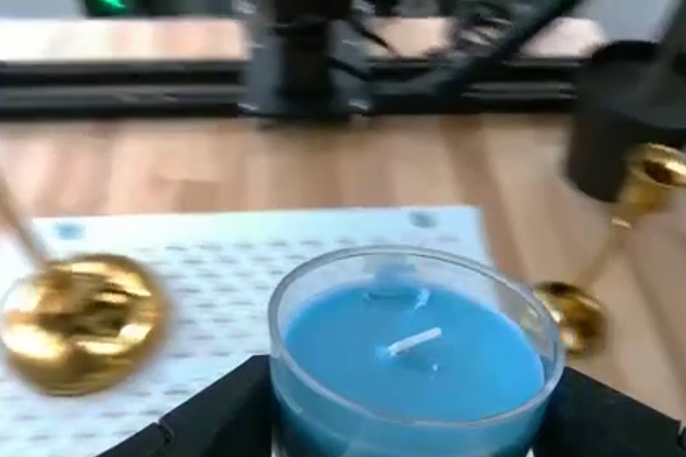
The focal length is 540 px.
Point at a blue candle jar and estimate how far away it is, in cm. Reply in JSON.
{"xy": [420, 354], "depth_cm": 9.6}
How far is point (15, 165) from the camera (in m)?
0.492
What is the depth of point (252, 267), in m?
0.244
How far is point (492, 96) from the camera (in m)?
0.545
